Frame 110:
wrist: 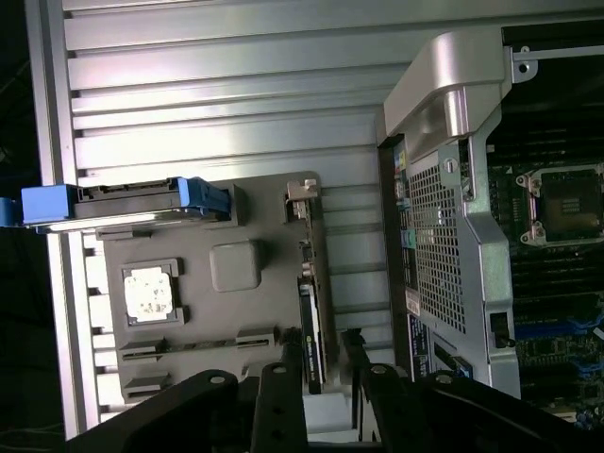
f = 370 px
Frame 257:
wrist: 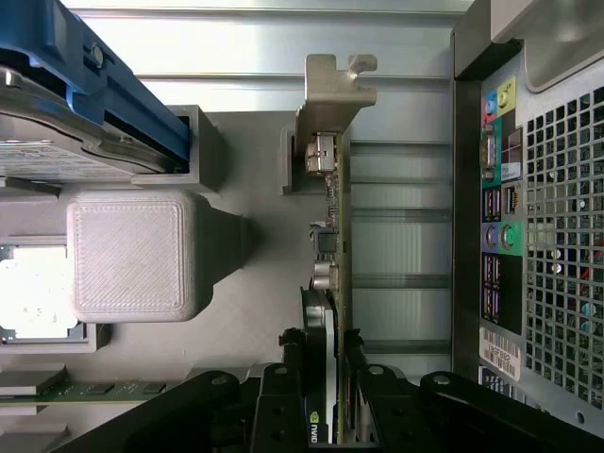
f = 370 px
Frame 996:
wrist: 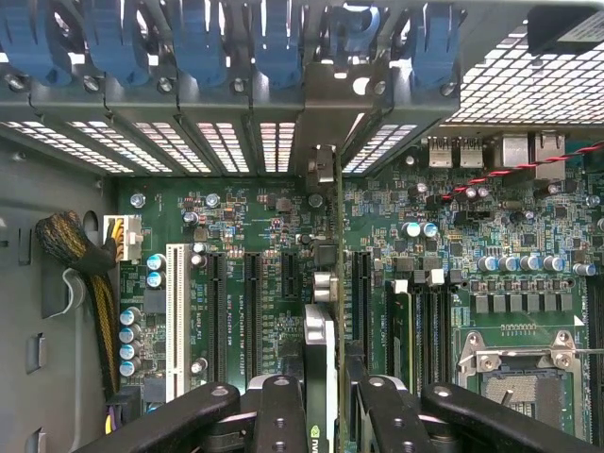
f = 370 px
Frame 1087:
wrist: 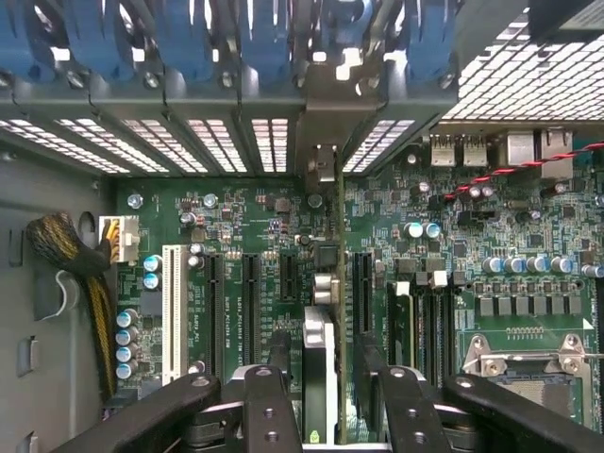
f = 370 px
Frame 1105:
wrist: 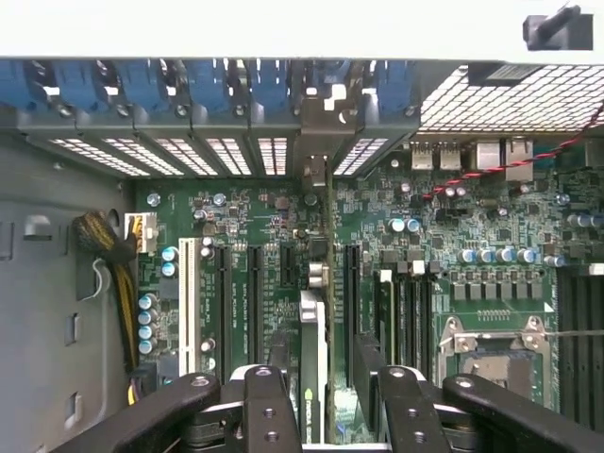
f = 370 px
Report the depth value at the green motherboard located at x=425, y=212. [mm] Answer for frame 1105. Estimated at 245 mm.
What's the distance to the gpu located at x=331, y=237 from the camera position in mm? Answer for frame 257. Depth: 150 mm.
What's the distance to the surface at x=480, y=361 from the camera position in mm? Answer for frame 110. About 214 mm.
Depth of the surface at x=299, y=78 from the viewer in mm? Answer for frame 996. About 103 mm.
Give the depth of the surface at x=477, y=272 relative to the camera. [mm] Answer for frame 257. Roughly 207 mm.
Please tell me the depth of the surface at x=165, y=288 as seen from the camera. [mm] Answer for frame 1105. That's 232 mm.
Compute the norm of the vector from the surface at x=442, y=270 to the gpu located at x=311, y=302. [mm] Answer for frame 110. It's about 100 mm.
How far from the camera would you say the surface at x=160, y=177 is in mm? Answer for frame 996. The depth is 211 mm.
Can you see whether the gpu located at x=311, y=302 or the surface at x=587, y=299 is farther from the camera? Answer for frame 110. The surface at x=587, y=299 sits farther back.
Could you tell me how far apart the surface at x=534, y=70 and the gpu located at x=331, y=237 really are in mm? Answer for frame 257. My estimate is 119 mm.
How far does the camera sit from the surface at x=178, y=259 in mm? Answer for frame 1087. It's 195 mm away.
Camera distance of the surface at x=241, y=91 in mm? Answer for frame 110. It's roughly 372 mm from the lens.
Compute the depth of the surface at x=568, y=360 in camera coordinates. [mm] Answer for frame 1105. Looks like 244 mm.
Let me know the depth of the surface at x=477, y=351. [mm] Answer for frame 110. The camera is 216 mm from the surface at x=477, y=351.
